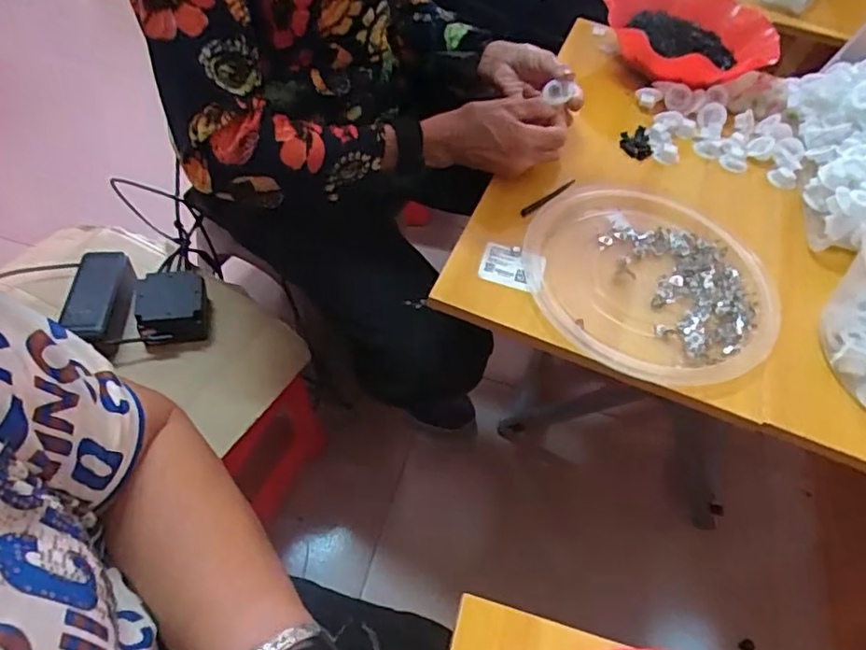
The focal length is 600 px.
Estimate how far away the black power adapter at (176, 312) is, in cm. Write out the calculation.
Opposite edges: (134, 308), (209, 308)
Actual span ~ 8.9 cm
Span in the image = 209 - 134 = 75 px
Depth = focal length * actual span / span in the image = 600 * 8.9 / 75 = 71.2 cm
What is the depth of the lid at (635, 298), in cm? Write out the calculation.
Opposite edges: (525, 234), (775, 342)
Actual span ~ 25.8 cm
Span in the image = sqrt((775 - 525)**2 + (342 - 234)**2) = 272 px
Depth = focal length * actual span / span in the image = 600 * 25.8 / 272 = 56.9 cm
